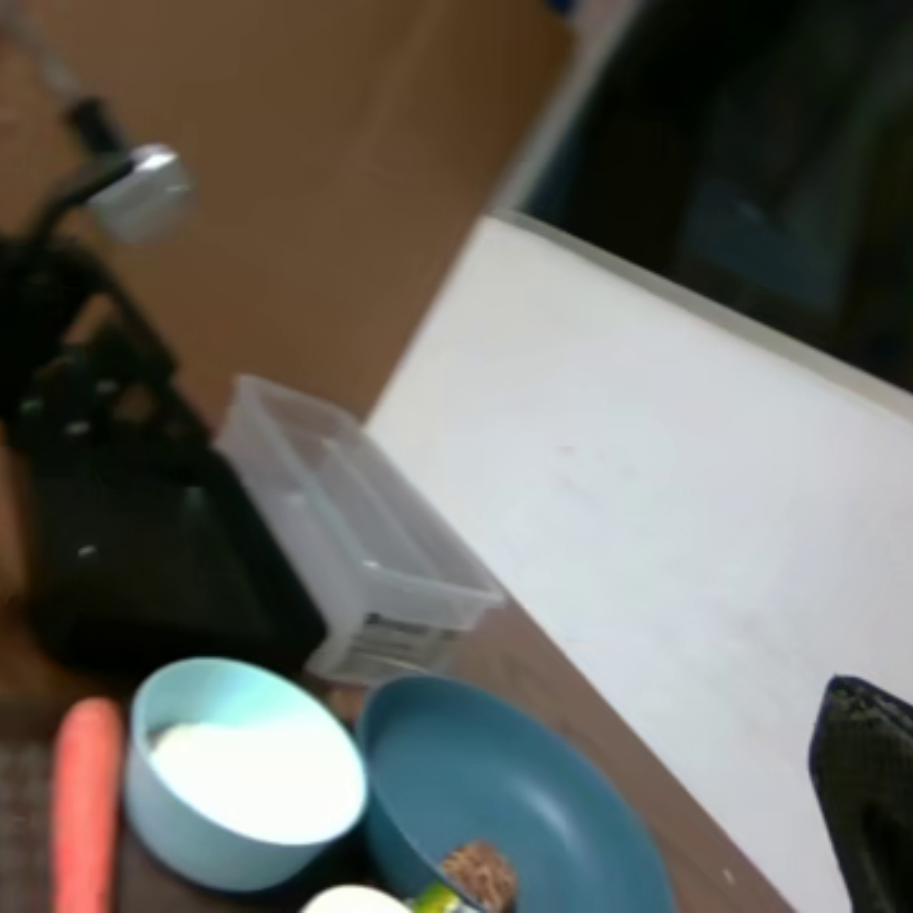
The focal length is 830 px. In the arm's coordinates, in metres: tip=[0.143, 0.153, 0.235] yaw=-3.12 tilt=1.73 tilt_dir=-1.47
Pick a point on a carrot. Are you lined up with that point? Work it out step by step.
Carrot: at (90, 744)
Where the gripper would land if lowered vertically: below the image
Offset right in the image ≈ -0.049 m
Offset up in the image ≈ 0.239 m
Image right, in the arm's axes = (cos(yaw), sin(yaw)) = (cos(-3.12), sin(-3.12)) = (-1.000, -0.022)
Image up, in the arm's axes = (-sin(yaw), cos(yaw)) = (0.022, -1.000)
Move = offset right * image right + offset up * image up = -0.049 * (-1.000, -0.022) + 0.239 * (0.022, -1.000) = (0.054, -0.238) m
New position = tip + move = (0.143, 0.153) + (0.054, -0.238) = (0.197, -0.085) m
Length of the move = sqrt(0.054^2 + (-0.238)^2) = 0.244 m
Lined up (within 0.02 m)? 0.244 >= 0.02, so no
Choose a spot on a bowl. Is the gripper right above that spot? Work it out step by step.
Bowl: at (247, 787)
Where the gripper would land if lowered vertically: below the image
Offset right in the image ≈ 0.029 m
Offset up in the image ≈ 0.278 m
Image right, in the arm's axes = (cos(yaw), sin(yaw)) = (cos(-3.12), sin(-3.12)) = (-1.000, -0.022)
Image up, in the arm's axes = (-sin(yaw), cos(yaw)) = (0.022, -1.000)
Move = offset right * image right + offset up * image up = 0.029 * (-1.000, -0.022) + 0.278 * (0.022, -1.000) = (-0.023, -0.279) m
New position = tip + move = (0.143, 0.153) + (-0.023, -0.279) = (0.120, -0.126) m
Length of the move = sqrt((-0.023)^2 + (-0.279)^2) = 0.280 m
Lined up (within 0.02 m)? 0.280 >= 0.02, so no
